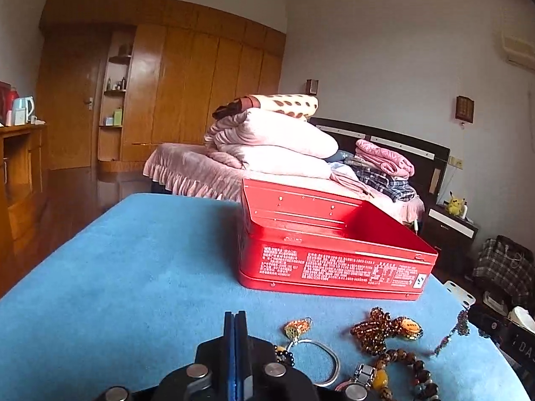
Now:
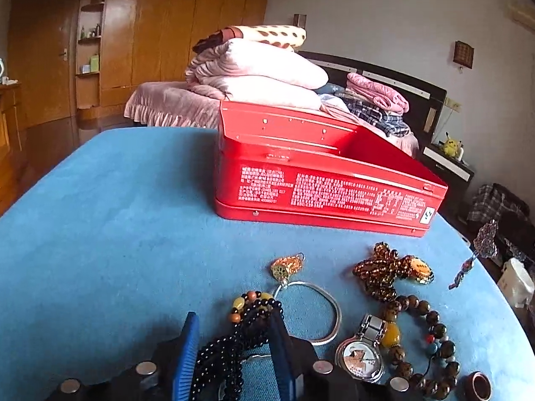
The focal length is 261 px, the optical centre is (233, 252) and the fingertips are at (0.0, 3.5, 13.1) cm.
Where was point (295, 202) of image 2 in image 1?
[306, 276]
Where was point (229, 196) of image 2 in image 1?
[252, 269]
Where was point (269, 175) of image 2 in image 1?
[285, 254]
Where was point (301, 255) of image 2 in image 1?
[309, 319]
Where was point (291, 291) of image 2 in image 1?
[300, 346]
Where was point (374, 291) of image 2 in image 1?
[368, 347]
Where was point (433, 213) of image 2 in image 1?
[426, 278]
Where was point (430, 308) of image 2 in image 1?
[417, 358]
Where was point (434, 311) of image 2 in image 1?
[420, 360]
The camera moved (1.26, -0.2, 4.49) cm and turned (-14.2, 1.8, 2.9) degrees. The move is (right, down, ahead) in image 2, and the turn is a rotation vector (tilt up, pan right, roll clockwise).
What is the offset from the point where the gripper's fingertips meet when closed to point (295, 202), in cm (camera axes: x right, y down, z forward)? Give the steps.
Same point in image 1: (306, 276)
Lens distortion: small
Without the rotation = (306, 276) rotated by (14.2, -1.8, -2.9) degrees = (297, 207)
Parallax in y = 207 - 202 = 5 px, too small to triangulate
Depth by eye ≈ 21.0 cm
Right of the camera ≈ 5.2 cm
Down from the camera ≈ -4.1 cm
From the fingertips = (right, down, depth) - fingertips = (5.2, -4.1, 21.0) - (0.0, 3.5, 13.1) = (5.2, -7.6, 7.9) cm
Between the fingers? no
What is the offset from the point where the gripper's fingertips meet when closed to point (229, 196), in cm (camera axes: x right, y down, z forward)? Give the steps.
Same point in image 1: (252, 269)
Lens distortion: too large to triangulate
Depth by eye ≈ 20.4 cm
Right of the camera = (x - centre x) × depth / focal length = (229 - 233) × 20.4 / 261 = -0.3 cm
Down from the camera = (y - centre y) × depth / focal length = (196 - 252) × 20.4 / 261 = -4.4 cm
From the fingertips = (right, down, depth) - fingertips = (-0.3, -4.4, 20.4) - (0.0, 3.5, 13.1) = (-0.3, -7.9, 7.3) cm
Between the fingers? no
